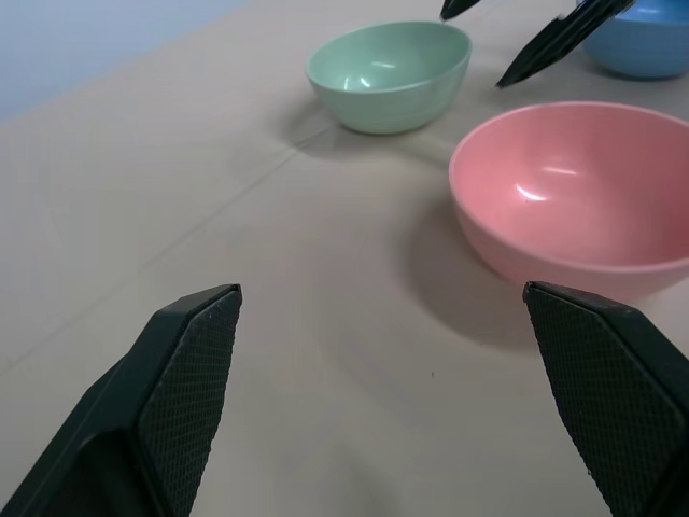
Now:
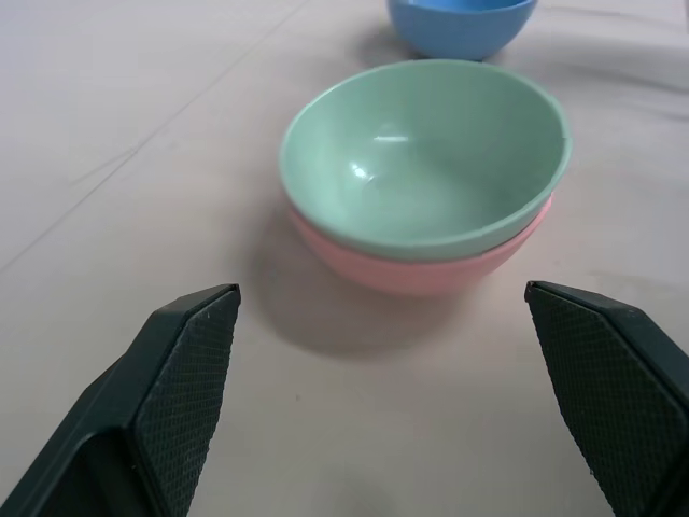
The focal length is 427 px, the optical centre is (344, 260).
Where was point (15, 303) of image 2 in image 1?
[203, 252]
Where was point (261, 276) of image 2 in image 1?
[413, 267]
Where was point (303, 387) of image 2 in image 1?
[439, 378]
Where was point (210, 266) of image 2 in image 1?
[367, 250]
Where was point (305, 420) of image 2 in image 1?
[437, 409]
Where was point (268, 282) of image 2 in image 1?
[419, 274]
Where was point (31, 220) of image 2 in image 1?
[223, 186]
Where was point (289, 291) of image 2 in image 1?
[438, 286]
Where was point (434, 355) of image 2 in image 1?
hidden
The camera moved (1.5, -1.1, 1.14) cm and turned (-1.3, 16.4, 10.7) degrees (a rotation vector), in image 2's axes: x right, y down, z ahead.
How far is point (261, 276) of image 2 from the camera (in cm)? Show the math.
Match in image 1: (413, 267)
Lens distortion: small
Corrected for the turn = (413, 267) rotated by (1.3, -16.4, -10.7) degrees = (290, 256)
Shift in x = 290 - 261 = 29 px
Pixels from centre = 290 - 344 = -54 px
Depth = (focal length * move right - pixels from centre * move ahead) / shift = (427 * 1.5 - (-54) * 1.14) / 29 = (640.5 - (-61.56)) / 29 = 702.06 / 29 = 24.2 cm
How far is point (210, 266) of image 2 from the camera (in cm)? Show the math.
Match in image 1: (367, 250)
Lens distortion: small
Corrected for the turn = (367, 250) rotated by (1.3, -16.4, -10.7) degrees = (240, 247)
Shift in x = 240 - 210 = 30 px
Pixels from centre = 240 - 344 = -104 px
Depth = (focal length * move right - pixels from centre * move ahead) / shift = (427 * 1.5 - (-104) * 1.14) / 30 = (640.5 - (-118.56)) / 30 = 759.06 / 30 = 25.3 cm
